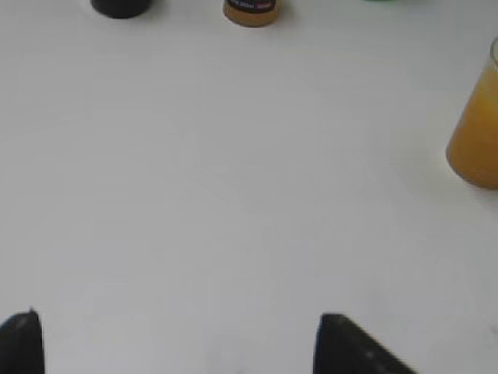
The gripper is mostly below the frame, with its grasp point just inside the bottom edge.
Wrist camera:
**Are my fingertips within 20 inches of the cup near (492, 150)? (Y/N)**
Y

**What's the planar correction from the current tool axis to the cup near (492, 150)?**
8.5 inches to the right, 1.2 inches down

